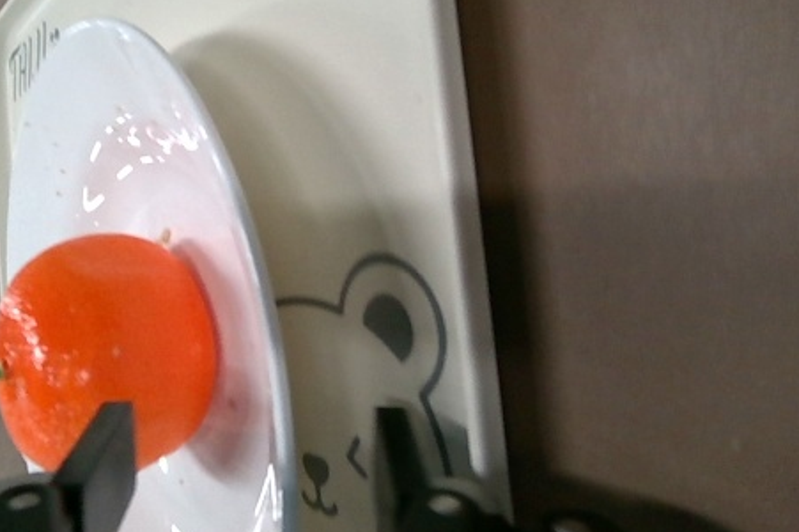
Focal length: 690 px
<question>Measure how far the plate @ 123,144 is from the gripper's fingertips. Answer in inches. Leave out the unit.</question>
<answer>4.8</answer>
